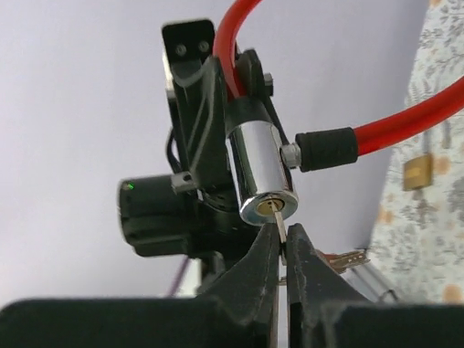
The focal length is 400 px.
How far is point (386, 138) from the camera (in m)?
0.173
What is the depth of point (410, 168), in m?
0.694
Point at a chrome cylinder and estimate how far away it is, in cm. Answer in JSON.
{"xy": [259, 172], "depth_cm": 15.3}
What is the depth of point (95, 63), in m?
0.666
